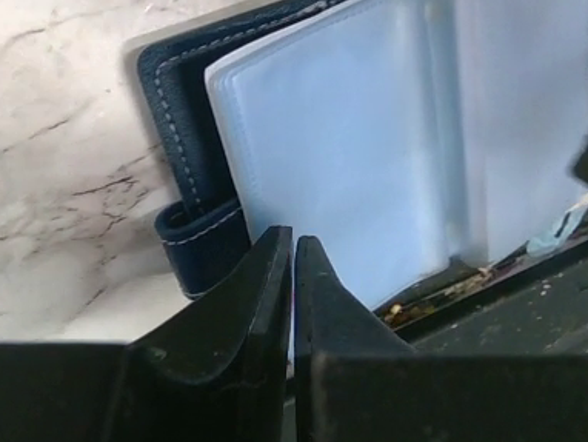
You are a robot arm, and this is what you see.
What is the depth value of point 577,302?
26.8 centimeters.

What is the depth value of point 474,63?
16.4 centimeters.

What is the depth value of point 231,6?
13.6 centimeters.

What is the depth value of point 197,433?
5.0 centimeters.

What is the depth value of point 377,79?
15.6 centimeters.

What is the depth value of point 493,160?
18.4 centimeters.

